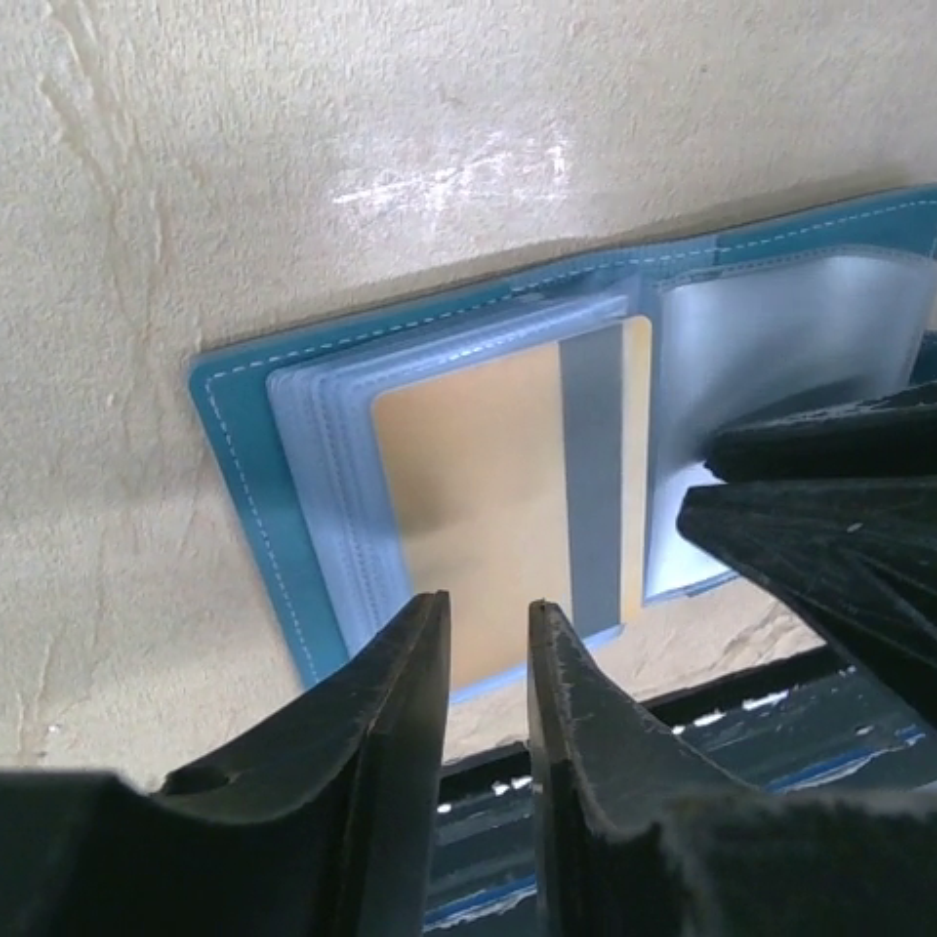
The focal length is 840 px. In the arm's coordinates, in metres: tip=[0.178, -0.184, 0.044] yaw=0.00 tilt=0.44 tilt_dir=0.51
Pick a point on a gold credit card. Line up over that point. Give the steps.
Gold credit card: at (492, 498)
Going straight down, the gripper lands at: (443, 529)
Error right in the picture ~ 0.010 m
Error up in the picture ~ 0.005 m
Picture right, in the arm's axes = (cos(yaw), sin(yaw)) = (cos(0.00), sin(0.00)) = (1.000, 0.000)
Picture up, in the arm's axes = (-sin(yaw), cos(yaw)) = (0.000, 1.000)
Move = error right * picture right + error up * picture up = 0.010 * (1.000, 0.000) + 0.005 * (0.000, 1.000) = (0.010, 0.005) m
Target = tip + move = (0.178, -0.184) + (0.010, 0.005) = (0.188, -0.179) m
Distance to move = sqrt(0.010**2 + 0.005**2) = 0.011 m
Lined up already (within 0.02 m)? 0.011 < 0.02, so yes
